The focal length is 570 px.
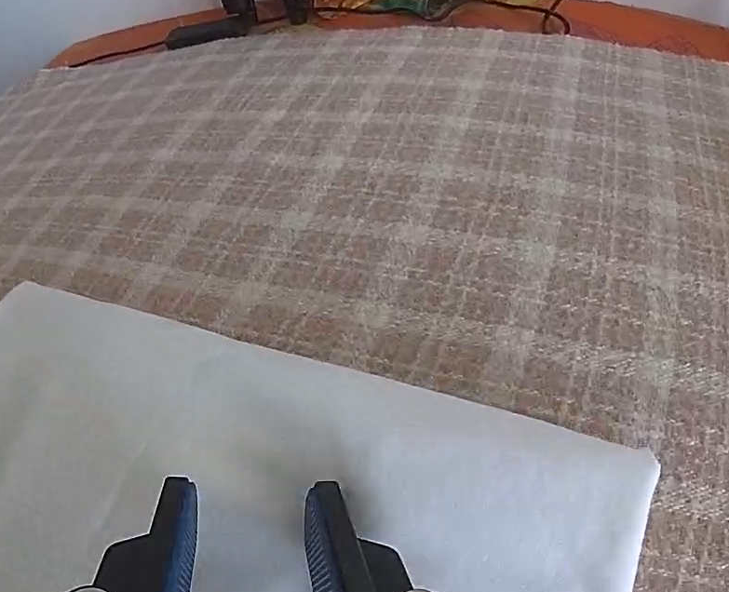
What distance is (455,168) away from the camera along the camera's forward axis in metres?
0.23

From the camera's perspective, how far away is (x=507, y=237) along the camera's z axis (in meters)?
0.20

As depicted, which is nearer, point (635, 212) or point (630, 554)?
point (630, 554)

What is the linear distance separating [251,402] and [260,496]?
0.03 metres

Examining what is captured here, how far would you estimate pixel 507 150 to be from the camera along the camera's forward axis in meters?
0.24

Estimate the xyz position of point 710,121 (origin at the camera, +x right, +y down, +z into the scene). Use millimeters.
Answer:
(176, -87, 238)

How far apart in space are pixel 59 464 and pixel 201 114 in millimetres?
231

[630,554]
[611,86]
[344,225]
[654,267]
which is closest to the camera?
[630,554]

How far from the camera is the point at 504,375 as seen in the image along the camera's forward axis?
16.8cm

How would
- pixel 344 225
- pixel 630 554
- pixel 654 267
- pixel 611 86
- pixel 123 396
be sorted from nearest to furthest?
pixel 630 554
pixel 123 396
pixel 654 267
pixel 344 225
pixel 611 86

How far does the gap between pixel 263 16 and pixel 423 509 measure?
0.39 meters

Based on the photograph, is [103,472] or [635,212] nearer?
[103,472]

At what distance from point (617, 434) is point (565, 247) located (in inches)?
2.89

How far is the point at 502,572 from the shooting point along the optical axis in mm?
114

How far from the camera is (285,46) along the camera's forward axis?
353 millimetres

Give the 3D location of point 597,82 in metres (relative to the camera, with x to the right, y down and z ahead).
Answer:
(0.126, -0.111, 0.270)

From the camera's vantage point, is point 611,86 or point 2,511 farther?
point 611,86

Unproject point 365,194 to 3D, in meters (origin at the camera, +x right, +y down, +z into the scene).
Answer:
(0.001, -0.042, 0.233)

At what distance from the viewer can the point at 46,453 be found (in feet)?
0.44

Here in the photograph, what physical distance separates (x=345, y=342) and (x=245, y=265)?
5.7cm

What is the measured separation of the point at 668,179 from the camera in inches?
8.44

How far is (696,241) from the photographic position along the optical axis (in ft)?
0.63

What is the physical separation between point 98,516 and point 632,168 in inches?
9.14
